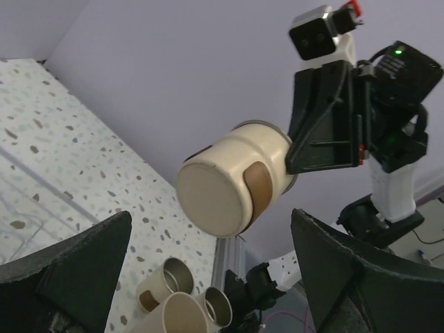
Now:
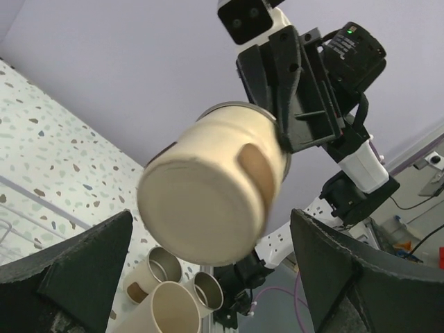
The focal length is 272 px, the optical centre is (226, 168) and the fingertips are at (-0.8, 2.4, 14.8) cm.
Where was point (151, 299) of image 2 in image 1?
[163, 308]
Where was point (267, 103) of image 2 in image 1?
[295, 126]
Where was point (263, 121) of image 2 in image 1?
[280, 144]
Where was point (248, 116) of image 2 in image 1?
[268, 136]
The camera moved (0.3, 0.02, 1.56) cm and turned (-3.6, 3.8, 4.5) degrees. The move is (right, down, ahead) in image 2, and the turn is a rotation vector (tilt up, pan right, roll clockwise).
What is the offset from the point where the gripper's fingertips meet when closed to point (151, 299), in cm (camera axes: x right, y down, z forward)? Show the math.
Match in image 1: (163, 308)
Lens distortion: small
Corrected for the turn = (163, 308) rotated by (3.6, -3.8, -4.5) degrees = (156, 294)
Shift in x = 156 − 151 = 5 px, too small to triangulate
Depth ≈ 35.3 cm
Right of the camera ≈ -9.8 cm
Down from the camera ≈ 17.2 cm
From the fingertips = (right, down, depth) − fingertips = (-9.8, 17.2, 35.3) − (-0.8, 2.4, 14.8) = (-9.0, 14.8, 20.5) cm
If I closed now, would that point be between the fingertips? no
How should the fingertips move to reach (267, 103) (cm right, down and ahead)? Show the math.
Match in image 1: (295, 126)
Lens distortion: small
Corrected for the turn = (295, 126) rotated by (3.6, -3.8, -4.5) degrees = (273, 104)
Shift in x = 273 − 267 = 6 px, too small to triangulate
Depth ≈ 20.2 cm
Right of the camera = (x − centre x) × depth / focal length = (267 − 226) × 20.2 / 272 = 3.0 cm
Down from the camera = (y − centre y) × depth / focal length = (103 − 168) × 20.2 / 272 = -4.8 cm
From the fingertips = (right, down, depth) − fingertips = (3.0, -4.8, 20.2) − (-0.8, 2.4, 14.8) = (3.8, -7.2, 5.4) cm
If I closed now, would that point be between the fingertips? no
